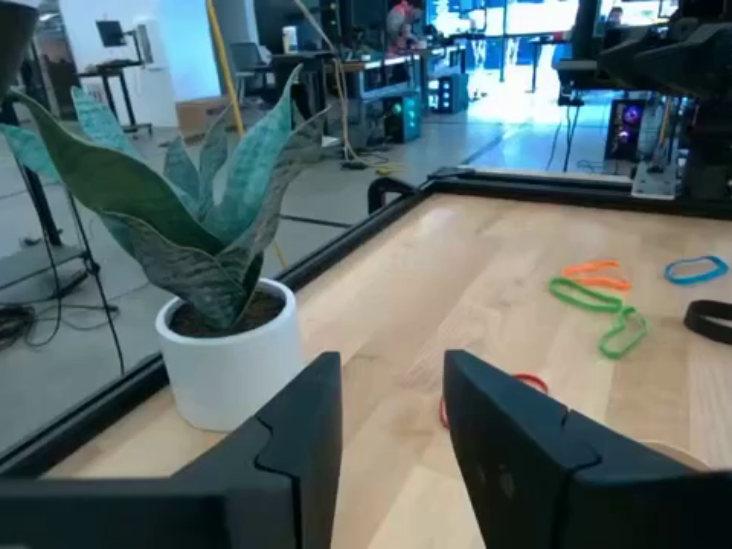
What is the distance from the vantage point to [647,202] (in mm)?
663

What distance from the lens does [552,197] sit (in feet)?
2.355

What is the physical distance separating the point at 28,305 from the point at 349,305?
8.165 feet

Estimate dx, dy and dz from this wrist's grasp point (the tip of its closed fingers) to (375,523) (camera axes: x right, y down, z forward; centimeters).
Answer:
(0.0, 11.4, 15.4)

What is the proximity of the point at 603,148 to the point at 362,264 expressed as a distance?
3472 millimetres

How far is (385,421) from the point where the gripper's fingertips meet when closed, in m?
0.238

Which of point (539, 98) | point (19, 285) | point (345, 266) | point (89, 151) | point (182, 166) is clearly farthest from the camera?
point (539, 98)

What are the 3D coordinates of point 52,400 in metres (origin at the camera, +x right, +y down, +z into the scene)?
(-1.122, 0.450, 1.700)

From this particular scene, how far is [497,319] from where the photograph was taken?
0.445 metres

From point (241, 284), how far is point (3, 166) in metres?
5.125

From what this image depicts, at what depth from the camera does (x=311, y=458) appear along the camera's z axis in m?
0.065

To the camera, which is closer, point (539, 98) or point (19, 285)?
point (19, 285)

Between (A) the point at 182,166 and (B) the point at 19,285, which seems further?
(B) the point at 19,285

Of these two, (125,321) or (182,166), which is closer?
(182,166)

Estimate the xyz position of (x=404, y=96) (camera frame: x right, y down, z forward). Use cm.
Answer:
(35.1, -162.9, 456.1)

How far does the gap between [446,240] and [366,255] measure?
0.104 m

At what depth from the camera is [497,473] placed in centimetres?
7.8

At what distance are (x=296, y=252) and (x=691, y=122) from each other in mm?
2174

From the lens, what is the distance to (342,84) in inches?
164.07

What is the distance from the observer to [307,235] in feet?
9.318

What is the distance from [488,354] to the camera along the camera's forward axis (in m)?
0.398

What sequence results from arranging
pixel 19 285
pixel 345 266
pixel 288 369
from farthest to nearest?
pixel 19 285
pixel 345 266
pixel 288 369

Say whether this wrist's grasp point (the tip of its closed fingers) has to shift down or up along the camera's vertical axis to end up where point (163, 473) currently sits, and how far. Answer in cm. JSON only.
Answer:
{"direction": "down", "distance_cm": 10.4}

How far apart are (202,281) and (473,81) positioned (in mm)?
5055

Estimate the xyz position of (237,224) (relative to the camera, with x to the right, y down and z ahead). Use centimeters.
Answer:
(-8.1, -3.1, 30.6)

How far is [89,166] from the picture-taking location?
23.2cm

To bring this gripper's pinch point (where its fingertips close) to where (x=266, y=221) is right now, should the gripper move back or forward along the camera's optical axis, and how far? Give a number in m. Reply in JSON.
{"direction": "forward", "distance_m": 0.181}
